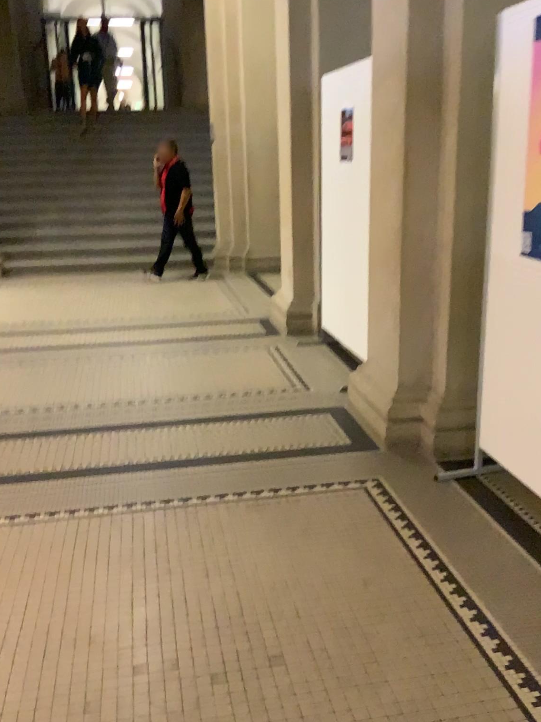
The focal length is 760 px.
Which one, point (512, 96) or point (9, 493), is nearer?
point (512, 96)

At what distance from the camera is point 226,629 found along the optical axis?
238 centimetres

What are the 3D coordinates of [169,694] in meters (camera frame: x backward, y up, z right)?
(-2.10, -0.92, -0.28)

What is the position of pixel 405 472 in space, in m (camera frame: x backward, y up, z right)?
(-3.54, -0.52, 0.63)

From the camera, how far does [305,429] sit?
4.08 metres

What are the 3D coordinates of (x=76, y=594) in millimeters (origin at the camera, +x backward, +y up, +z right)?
(-2618, -803, -668)

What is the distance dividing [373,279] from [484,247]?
65 cm

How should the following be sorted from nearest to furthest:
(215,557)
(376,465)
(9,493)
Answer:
1. (215,557)
2. (9,493)
3. (376,465)

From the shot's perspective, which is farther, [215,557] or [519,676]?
[215,557]

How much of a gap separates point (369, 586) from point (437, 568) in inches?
10.6

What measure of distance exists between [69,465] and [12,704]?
65.9 inches

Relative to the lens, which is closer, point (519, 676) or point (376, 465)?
point (519, 676)

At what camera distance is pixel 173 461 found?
12.1 ft

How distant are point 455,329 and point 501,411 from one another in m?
0.53

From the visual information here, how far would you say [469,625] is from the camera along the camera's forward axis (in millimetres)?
2359

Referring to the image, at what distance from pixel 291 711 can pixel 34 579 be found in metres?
1.16

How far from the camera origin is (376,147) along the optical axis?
3692 mm

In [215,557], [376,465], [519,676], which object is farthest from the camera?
[376,465]

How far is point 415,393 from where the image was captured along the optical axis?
3768mm

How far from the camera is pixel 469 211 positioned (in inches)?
136

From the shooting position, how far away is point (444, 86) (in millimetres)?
3380

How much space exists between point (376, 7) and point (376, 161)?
69 centimetres

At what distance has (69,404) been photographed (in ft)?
15.1
